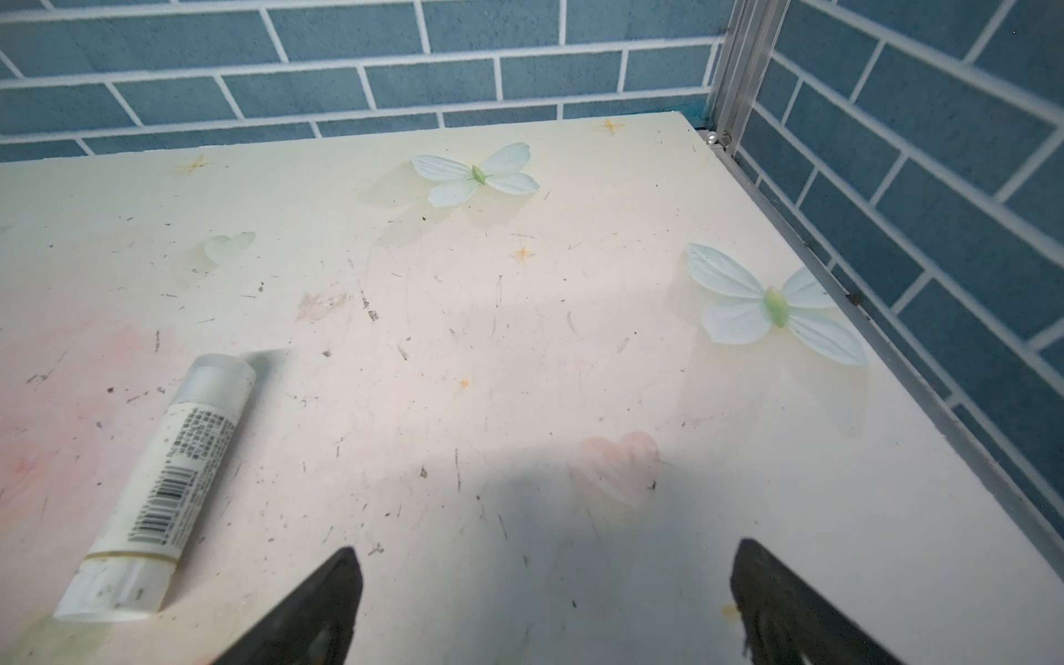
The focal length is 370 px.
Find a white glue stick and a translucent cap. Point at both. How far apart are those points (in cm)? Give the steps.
White glue stick: at (119, 583), depth ~ 12.9 cm
Translucent cap: at (219, 379), depth ~ 17.4 cm
Offset in the image plane ~ 6.2 cm
Depth offset = 17.4 - 12.9 = 4.5 cm
Distance = sqrt(offset in the image plane**2 + depth offset**2) = sqrt(6.2**2 + 4.5**2) = 7.7 cm
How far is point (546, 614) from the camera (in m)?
0.137
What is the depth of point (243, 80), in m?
0.342
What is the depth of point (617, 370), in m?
0.199
